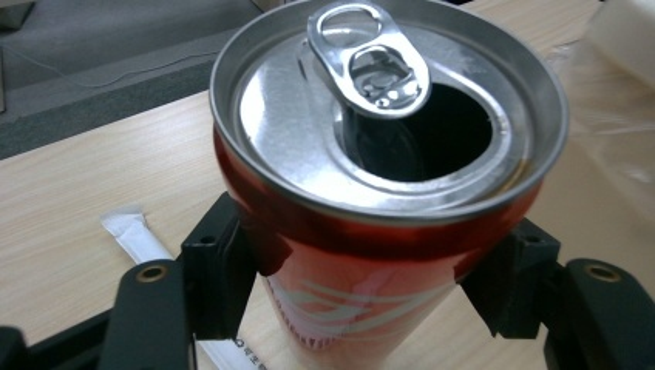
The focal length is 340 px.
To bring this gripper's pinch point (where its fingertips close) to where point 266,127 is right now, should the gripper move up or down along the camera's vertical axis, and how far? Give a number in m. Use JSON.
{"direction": "up", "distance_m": 0.019}

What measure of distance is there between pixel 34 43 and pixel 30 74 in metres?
0.248

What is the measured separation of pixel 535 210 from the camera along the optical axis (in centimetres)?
16.4

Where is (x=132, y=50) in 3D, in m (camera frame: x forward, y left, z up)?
(1.494, 0.878, 0.609)

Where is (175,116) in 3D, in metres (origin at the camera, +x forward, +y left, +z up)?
(0.287, 0.131, 0.059)

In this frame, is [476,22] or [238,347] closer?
[476,22]

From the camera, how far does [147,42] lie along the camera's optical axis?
5.023 ft

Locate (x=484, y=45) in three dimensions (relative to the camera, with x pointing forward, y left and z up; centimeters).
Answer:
(8.0, -3.8, 3.4)

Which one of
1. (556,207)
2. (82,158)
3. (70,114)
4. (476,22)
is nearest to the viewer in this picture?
(476,22)

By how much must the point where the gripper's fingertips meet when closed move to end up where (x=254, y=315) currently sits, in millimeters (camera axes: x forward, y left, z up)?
(77, 51, -67)

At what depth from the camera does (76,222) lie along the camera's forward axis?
0.222 metres

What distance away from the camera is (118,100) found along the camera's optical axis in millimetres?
1285

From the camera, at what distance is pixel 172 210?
23.0cm

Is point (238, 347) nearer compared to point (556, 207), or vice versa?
point (556, 207)

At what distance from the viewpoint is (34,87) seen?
1321 millimetres

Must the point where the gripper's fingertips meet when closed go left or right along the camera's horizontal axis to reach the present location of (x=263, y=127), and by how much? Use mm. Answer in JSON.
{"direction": "left", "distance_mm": 22}

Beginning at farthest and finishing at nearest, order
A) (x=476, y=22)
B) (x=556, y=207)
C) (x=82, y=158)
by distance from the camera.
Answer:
(x=82, y=158), (x=556, y=207), (x=476, y=22)

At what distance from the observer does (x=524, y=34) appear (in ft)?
1.266

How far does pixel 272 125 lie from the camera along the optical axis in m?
0.068

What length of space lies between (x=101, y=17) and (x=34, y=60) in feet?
1.320

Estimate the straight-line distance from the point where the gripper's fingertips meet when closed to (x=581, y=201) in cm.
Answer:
9.8

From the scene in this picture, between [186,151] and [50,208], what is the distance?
0.316 feet

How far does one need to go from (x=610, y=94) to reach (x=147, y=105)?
1.427 m

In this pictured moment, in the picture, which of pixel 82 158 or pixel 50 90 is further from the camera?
pixel 50 90

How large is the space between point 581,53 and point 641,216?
6.2 centimetres

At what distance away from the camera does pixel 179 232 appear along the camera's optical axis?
0.723 feet

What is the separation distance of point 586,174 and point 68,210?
296 mm
